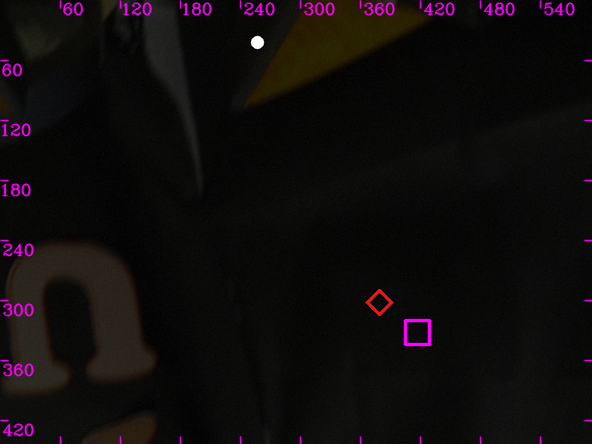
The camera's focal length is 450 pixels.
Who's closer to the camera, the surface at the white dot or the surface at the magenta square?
The surface at the white dot

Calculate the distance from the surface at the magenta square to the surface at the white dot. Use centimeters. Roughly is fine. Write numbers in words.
Seventy centimetres

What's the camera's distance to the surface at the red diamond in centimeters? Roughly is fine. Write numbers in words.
Seventy-nine centimetres

